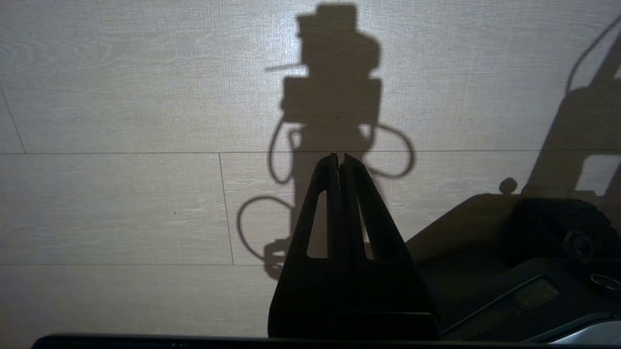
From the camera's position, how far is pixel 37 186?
18.70 inches

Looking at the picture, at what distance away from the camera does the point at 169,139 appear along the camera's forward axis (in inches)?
17.38

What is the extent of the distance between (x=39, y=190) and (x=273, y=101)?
38.9 cm

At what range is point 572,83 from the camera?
1.340 feet

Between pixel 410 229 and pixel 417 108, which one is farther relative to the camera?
pixel 410 229

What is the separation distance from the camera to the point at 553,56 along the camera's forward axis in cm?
39.6

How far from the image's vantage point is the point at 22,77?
414mm

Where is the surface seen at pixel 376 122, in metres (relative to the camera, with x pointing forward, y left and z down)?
(0.431, -0.090, -0.077)

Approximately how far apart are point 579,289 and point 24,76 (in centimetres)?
67.7

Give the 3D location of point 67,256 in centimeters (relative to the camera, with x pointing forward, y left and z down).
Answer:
(52.5, 40.8, 13.2)

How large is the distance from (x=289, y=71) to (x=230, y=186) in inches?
7.38

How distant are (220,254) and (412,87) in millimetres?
387

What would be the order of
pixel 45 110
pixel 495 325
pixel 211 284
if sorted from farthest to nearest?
pixel 211 284
pixel 45 110
pixel 495 325

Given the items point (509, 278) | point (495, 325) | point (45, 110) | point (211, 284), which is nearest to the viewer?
point (495, 325)

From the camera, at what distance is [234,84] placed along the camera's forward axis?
0.412 metres

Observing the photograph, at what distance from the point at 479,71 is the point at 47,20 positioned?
0.546 metres

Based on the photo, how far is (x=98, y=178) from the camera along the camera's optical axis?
46.7cm

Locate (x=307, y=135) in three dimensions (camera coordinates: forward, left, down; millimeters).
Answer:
(439, 5, -59)

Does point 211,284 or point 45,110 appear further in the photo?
point 211,284

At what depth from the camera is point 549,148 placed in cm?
44.3

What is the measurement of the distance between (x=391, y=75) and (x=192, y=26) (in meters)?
0.257

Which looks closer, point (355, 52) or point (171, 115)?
point (355, 52)

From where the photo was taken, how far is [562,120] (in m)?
0.427
